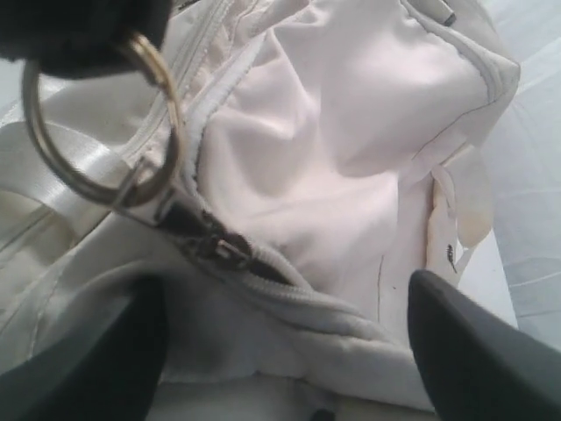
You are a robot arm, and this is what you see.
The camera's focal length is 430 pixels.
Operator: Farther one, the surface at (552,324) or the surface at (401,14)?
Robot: The more distant is the surface at (552,324).
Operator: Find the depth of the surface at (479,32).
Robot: I'd estimate 42.3 centimetres.
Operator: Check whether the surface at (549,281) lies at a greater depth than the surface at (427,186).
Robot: yes
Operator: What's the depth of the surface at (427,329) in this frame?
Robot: Close to 10.6 centimetres.
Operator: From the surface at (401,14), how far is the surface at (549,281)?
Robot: Roughly 48.7 centimetres in a straight line.
